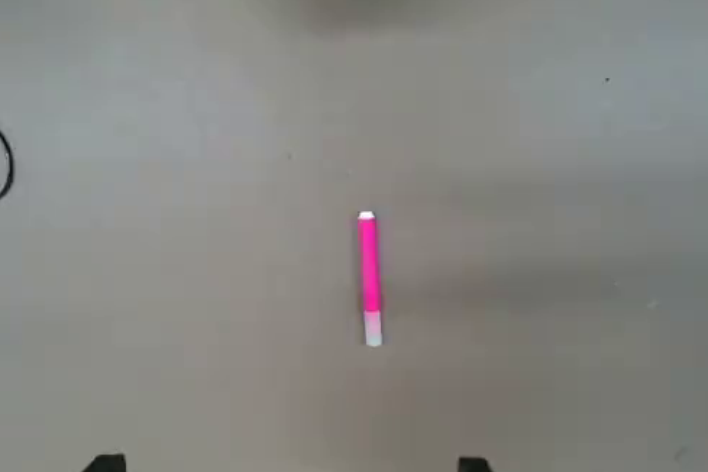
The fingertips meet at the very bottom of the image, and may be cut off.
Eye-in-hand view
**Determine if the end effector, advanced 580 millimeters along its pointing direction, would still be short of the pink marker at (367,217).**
no

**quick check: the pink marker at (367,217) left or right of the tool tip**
Right!

